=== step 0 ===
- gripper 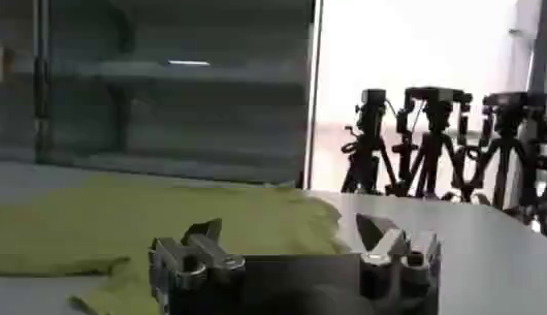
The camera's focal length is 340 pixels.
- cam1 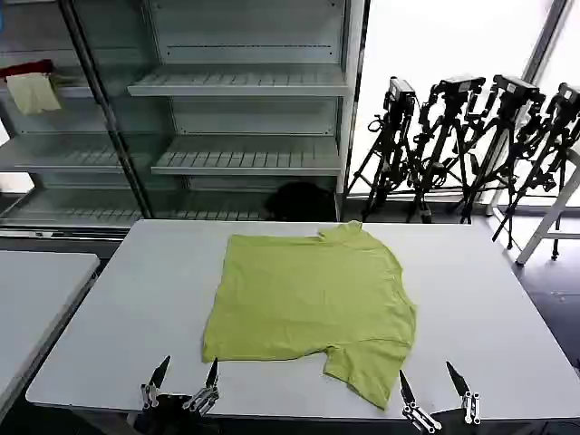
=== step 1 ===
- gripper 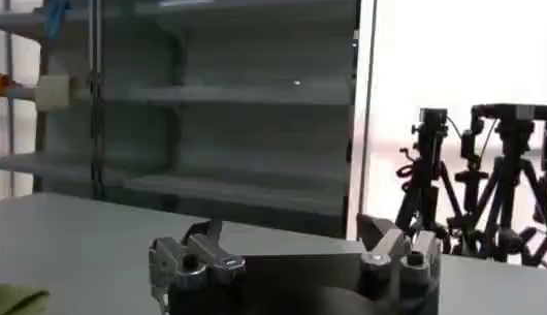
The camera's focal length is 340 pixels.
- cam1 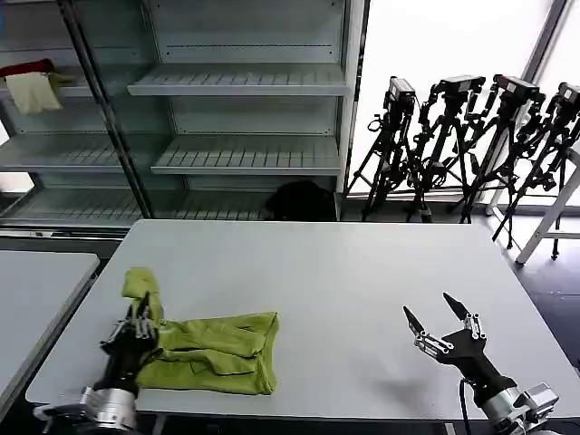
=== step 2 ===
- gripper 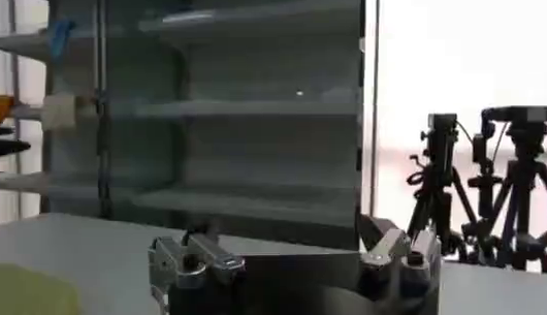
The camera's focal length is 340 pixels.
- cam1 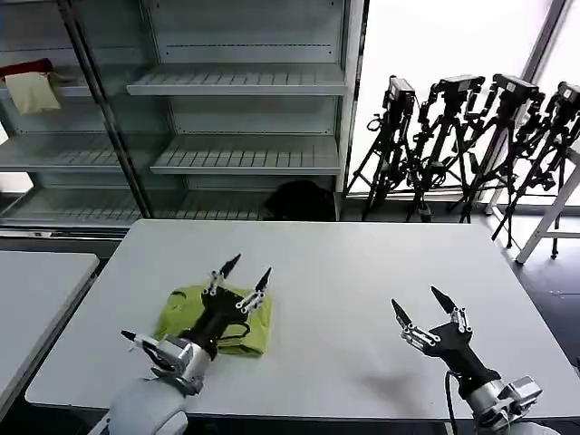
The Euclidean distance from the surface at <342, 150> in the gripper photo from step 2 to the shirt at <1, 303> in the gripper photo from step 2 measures 1.2 metres.
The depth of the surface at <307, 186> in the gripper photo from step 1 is 1.3 metres.
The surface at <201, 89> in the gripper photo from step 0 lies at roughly 1.6 metres from the camera.
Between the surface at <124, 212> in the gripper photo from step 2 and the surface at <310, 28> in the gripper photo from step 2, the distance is 1.0 metres.
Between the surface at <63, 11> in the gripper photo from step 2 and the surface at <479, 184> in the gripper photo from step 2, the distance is 2.3 metres.
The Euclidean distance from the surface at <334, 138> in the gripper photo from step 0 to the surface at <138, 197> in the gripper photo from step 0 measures 1.2 metres.
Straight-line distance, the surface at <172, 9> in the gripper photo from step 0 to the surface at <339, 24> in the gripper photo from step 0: 0.8 metres.
